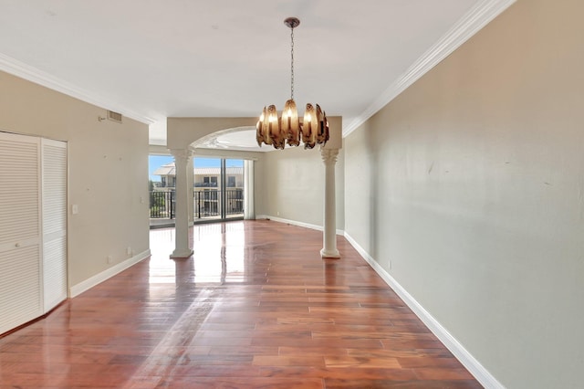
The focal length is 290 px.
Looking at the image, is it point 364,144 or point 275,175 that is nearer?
point 364,144

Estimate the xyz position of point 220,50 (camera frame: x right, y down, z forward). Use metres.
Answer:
(-0.66, -1.32, 2.69)

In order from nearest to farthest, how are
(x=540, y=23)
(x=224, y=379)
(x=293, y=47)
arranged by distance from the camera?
(x=540, y=23) → (x=224, y=379) → (x=293, y=47)

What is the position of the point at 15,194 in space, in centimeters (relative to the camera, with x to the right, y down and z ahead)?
(-280, 0, 296)

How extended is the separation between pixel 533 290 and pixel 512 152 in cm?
82

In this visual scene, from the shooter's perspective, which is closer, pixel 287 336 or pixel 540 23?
pixel 540 23

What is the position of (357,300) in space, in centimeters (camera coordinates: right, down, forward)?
(80, 130, 357)

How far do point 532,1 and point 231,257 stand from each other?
518cm

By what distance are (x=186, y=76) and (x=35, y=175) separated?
1.95 metres

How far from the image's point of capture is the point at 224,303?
137 inches

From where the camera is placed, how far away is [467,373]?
2238 mm

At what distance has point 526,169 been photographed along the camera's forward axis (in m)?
1.71

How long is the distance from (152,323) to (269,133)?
2275 millimetres

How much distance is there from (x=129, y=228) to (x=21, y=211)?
203cm

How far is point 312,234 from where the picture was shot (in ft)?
26.0

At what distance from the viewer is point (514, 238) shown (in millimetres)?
1796

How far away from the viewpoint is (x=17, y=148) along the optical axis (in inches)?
117

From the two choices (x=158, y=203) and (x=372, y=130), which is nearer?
(x=372, y=130)

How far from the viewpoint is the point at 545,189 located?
1580mm

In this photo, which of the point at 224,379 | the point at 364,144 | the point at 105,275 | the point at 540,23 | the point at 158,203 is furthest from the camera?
the point at 158,203

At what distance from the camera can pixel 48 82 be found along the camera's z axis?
10.8ft

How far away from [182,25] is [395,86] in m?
2.48

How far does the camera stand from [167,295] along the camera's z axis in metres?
3.75
